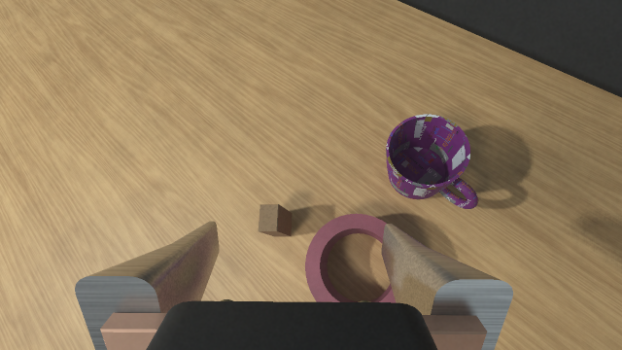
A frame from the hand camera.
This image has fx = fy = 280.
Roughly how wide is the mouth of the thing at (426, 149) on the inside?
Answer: Roughly 2.9 in
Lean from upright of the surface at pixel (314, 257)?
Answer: Roughly 89 degrees
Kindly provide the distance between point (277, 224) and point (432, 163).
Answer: Roughly 7.8 in
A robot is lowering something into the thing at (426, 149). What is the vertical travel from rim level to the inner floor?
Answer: Roughly 2.7 in
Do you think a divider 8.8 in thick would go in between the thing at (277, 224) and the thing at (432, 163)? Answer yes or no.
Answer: No
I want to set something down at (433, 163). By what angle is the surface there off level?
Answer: Roughly 0 degrees
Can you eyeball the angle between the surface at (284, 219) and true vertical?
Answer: Roughly 0 degrees
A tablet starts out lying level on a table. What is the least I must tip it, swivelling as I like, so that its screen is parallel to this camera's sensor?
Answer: Roughly 22 degrees
